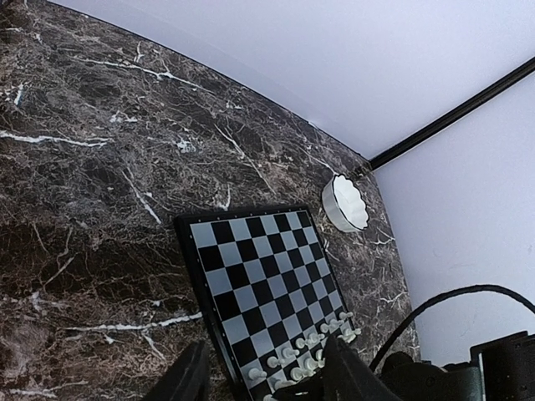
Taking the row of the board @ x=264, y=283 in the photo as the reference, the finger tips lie below it.
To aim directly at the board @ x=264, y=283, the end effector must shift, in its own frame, down.
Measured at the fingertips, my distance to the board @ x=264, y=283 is 31 centimeters.
